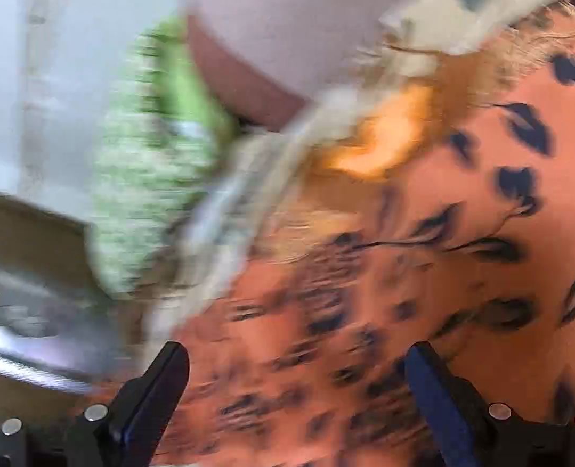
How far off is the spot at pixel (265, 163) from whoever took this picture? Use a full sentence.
Judging by eye, the spot at pixel (265, 163) is 0.390 m from the camera.
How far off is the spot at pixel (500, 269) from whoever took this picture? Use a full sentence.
Judging by eye, the spot at pixel (500, 269) is 0.112 m from the camera.
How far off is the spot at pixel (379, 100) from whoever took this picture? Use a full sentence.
Judging by eye, the spot at pixel (379, 100) is 0.230 m from the camera.
